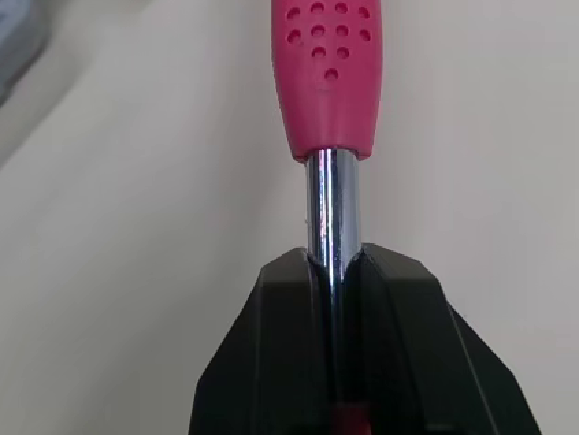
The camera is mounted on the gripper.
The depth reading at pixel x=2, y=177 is 14.8 cm.
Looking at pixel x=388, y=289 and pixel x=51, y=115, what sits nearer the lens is pixel x=388, y=289.
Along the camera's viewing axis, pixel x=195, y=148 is 15.5 cm out.
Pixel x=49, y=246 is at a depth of 14.6 cm.
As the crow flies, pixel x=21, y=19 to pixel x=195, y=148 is 5.6 cm.
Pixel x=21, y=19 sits 14.0 cm from the camera.
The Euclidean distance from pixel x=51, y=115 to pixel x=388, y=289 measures 11.9 cm.
